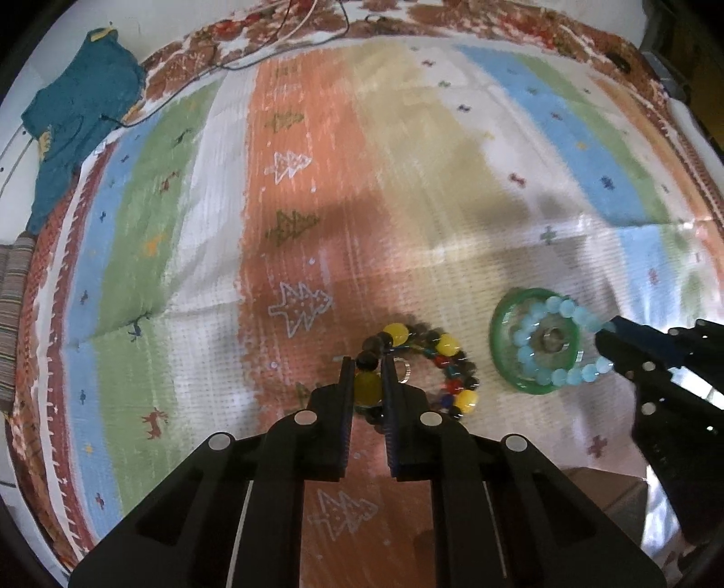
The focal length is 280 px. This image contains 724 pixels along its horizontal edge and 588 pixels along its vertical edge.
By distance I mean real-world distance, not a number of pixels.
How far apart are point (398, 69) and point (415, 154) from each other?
172 mm

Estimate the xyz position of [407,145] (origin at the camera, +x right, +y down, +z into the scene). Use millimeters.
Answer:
(36, -134, 216)

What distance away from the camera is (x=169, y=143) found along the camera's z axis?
9.78 inches

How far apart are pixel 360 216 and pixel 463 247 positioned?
75mm

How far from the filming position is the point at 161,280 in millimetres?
185

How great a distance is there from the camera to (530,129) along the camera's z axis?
0.222 meters

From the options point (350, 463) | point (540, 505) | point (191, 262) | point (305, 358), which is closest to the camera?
point (540, 505)

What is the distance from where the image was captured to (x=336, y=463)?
0.064 m

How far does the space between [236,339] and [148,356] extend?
87 millimetres

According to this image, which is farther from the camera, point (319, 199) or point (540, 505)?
point (319, 199)

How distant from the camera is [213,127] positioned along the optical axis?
0.799 feet

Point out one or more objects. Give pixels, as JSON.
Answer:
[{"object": "teal garment", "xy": [77, 118]}, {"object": "multicolour bead bracelet", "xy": [437, 359]}, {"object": "small silver ring", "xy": [402, 367]}, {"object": "thin cable", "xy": [280, 41]}]

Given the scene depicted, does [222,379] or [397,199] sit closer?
[222,379]

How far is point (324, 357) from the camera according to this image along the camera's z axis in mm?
166

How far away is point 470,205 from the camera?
0.191m

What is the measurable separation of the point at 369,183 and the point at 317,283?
0.297ft

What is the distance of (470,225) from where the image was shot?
185mm

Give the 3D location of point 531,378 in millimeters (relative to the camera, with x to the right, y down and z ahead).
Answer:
(107, 52, 153)
